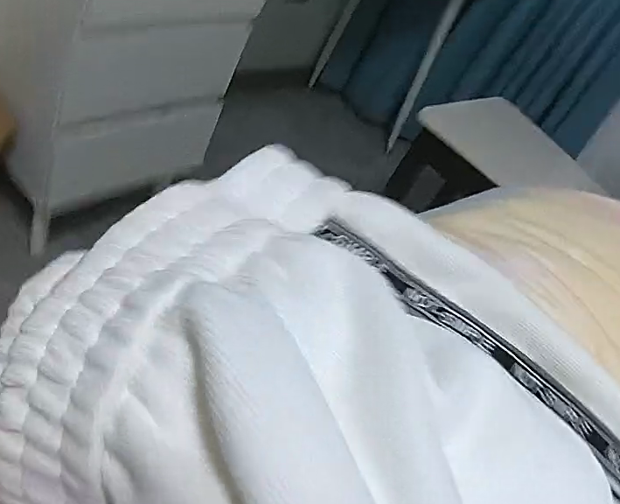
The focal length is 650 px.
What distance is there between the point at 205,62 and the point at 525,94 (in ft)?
3.399

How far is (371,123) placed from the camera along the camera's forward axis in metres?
2.089

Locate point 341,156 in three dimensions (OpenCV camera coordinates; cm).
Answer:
(8.4, -27.5, 187.4)

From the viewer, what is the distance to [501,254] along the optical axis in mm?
464

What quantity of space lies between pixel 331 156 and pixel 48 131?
966 millimetres

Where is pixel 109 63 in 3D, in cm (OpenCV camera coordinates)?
(-32.0, -31.1, 99.0)

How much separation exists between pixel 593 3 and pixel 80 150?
1350mm

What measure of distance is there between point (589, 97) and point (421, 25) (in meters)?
0.541

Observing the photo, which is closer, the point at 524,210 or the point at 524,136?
the point at 524,210

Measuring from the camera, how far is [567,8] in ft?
5.448

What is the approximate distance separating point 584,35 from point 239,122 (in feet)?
3.162

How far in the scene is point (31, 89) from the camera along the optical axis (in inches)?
40.03

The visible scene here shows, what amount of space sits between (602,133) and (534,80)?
25.0 centimetres

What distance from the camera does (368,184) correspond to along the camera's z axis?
181.2 cm

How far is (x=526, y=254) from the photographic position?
474 mm

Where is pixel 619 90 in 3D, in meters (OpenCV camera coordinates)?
(0.820, -0.487, 1.648)

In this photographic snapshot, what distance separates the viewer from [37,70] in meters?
0.996

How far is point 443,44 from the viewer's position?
1.884 meters

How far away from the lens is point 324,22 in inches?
78.45
